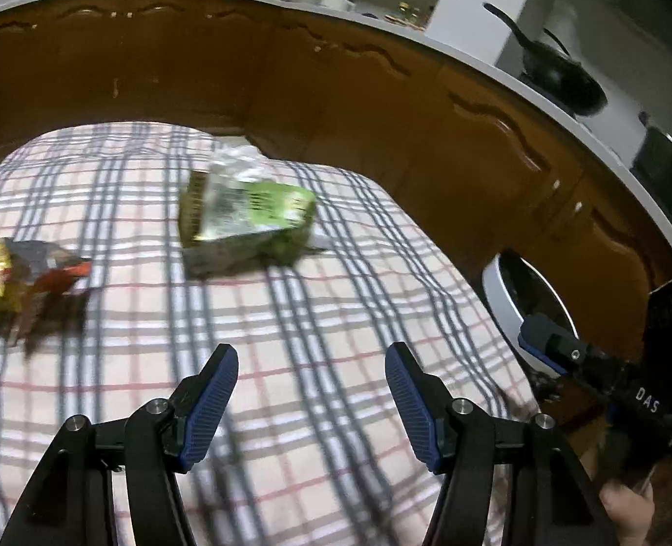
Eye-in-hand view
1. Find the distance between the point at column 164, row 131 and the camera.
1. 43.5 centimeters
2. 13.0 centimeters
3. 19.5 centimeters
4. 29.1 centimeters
1
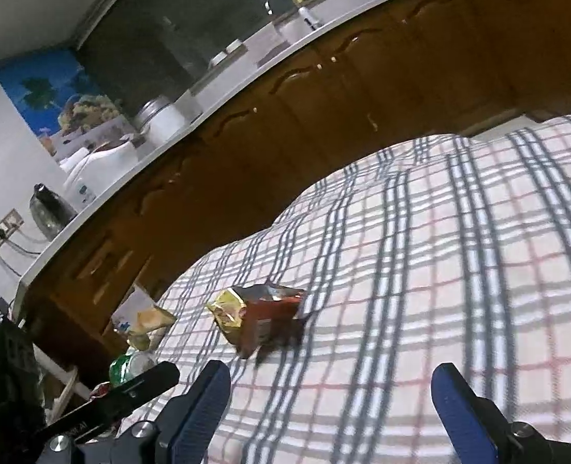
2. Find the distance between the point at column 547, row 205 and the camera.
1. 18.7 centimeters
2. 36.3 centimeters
1
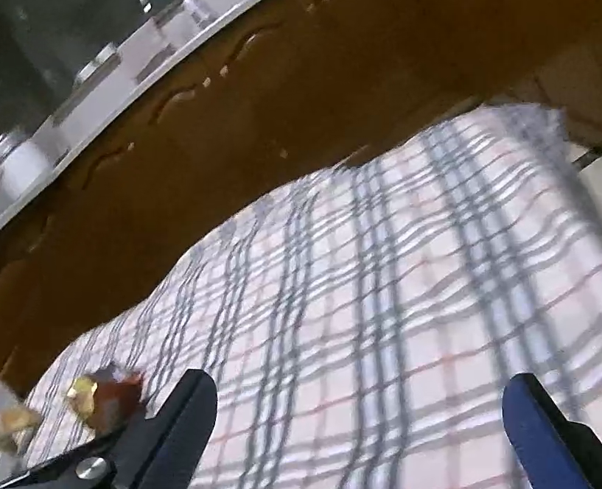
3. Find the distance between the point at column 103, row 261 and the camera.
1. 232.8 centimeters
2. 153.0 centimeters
2
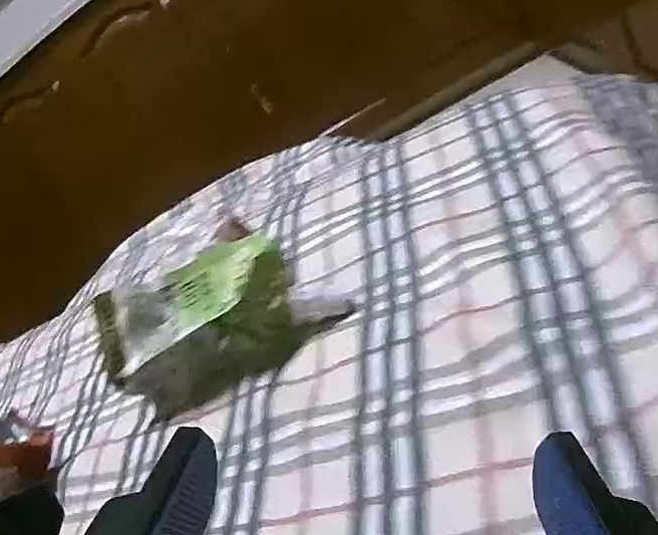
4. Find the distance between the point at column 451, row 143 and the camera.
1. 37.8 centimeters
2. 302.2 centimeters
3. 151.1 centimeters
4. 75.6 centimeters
1
